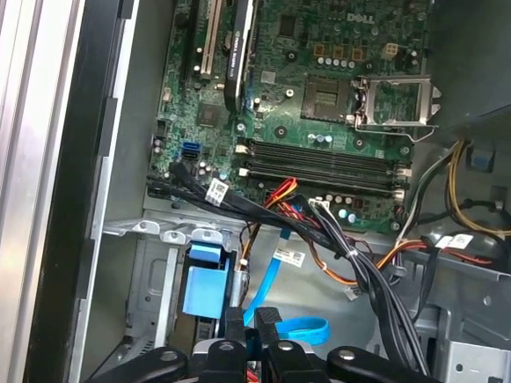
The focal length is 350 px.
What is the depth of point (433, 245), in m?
0.286
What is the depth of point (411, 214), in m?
0.318
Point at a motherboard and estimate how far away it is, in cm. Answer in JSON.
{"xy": [296, 78], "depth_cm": 33.6}
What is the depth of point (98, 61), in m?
0.182
